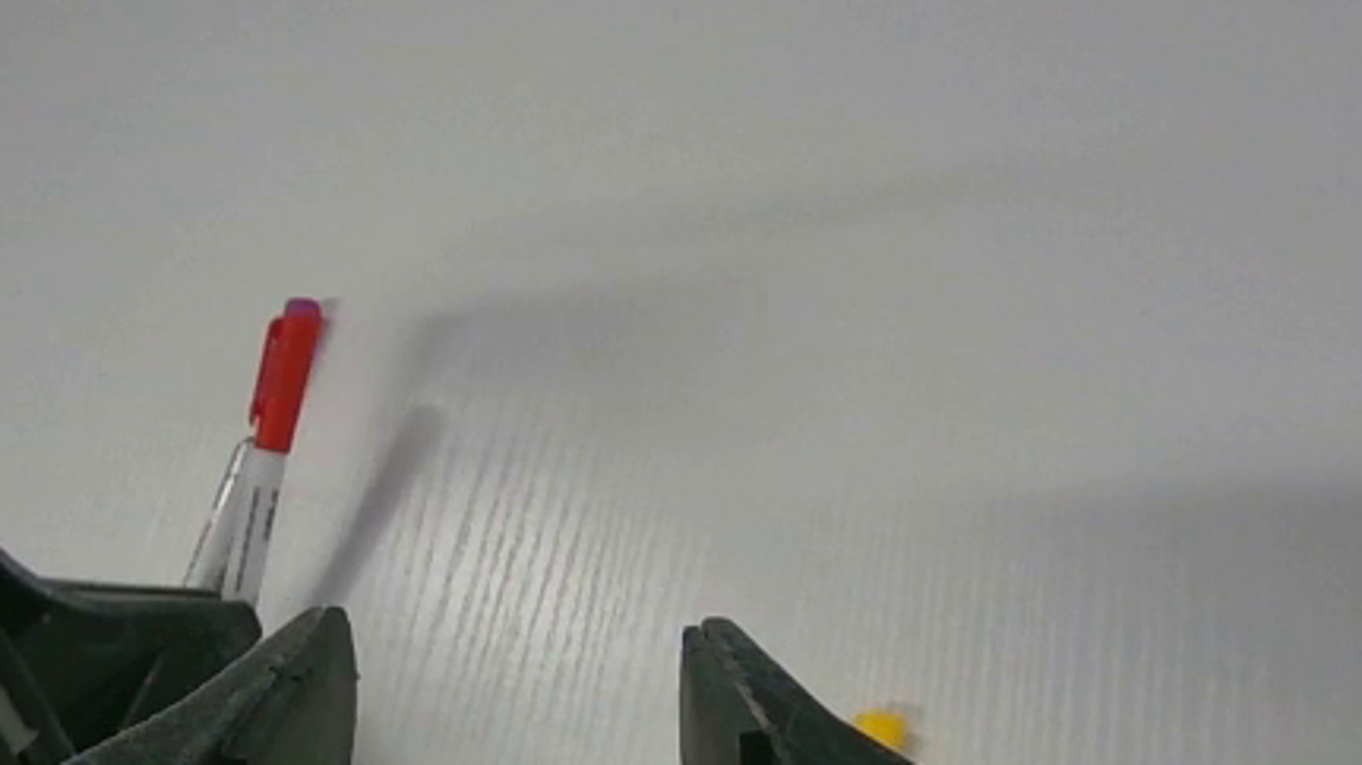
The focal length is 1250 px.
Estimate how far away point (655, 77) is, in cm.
40.1
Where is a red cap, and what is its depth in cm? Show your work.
Location: (298, 327)
Endpoints: (265, 446), (302, 299)
Size in pixels = √((302 - 265)² + (446 - 299)²) = 152 px
True size ≈ 5.1 cm
Distance from the camera = focal length × true size / size in pixels = 1250 × 5.1 / 152 = 41.9 cm
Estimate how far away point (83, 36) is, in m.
0.529
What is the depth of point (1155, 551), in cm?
28.9
